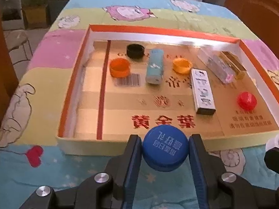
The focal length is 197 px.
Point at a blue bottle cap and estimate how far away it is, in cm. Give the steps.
Position in the image: (165, 149)
Edge pixels: (165, 124), (165, 172)
Size in the image = 172 − 124 = 48 px
True size ≈ 3.0 cm
Depth = focal length × true size ÷ size in the image = 197 × 3.0 ÷ 48 = 12.3 cm
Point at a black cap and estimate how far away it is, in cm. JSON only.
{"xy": [135, 51], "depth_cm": 32.3}
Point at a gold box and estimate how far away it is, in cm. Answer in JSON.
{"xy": [234, 62], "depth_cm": 33.0}
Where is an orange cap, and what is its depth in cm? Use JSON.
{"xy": [120, 68], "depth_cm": 27.2}
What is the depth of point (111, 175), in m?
0.083
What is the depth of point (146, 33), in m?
0.344
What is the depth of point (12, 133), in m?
0.171
